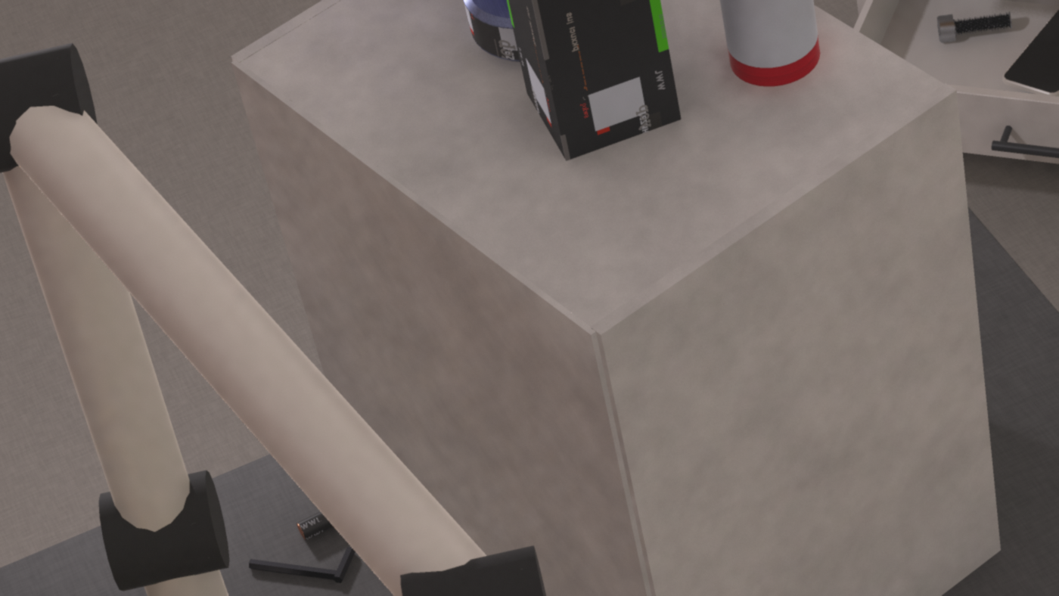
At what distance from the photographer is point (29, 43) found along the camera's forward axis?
4119mm

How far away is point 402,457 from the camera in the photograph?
2174 mm

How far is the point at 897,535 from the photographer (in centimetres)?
207.6

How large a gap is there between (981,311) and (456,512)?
447 mm

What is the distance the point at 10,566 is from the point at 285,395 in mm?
677

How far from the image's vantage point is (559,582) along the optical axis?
2055mm

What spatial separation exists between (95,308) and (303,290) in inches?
10.02

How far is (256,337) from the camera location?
1722 mm

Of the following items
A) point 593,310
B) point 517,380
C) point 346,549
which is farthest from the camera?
point 346,549

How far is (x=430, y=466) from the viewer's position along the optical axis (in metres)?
2.136

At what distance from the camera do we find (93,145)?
181.5 centimetres

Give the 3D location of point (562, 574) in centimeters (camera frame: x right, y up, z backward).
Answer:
(2.1, -17.8, -204.2)

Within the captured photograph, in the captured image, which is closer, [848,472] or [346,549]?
[848,472]

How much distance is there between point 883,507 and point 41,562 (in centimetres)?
64.1

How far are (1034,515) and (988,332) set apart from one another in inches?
7.21

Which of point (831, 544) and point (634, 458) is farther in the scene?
point (831, 544)

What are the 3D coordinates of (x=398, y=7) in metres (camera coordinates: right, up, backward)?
(-0.084, 0.186, -2.032)

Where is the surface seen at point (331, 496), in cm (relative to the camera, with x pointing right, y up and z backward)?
(-10.4, -10.4, -166.8)

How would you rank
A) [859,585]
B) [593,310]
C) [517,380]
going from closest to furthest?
1. [593,310]
2. [517,380]
3. [859,585]

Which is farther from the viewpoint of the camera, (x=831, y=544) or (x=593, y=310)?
(x=831, y=544)

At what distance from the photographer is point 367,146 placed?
1938mm

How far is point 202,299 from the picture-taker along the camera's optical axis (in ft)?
5.709

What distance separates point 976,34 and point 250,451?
949 mm
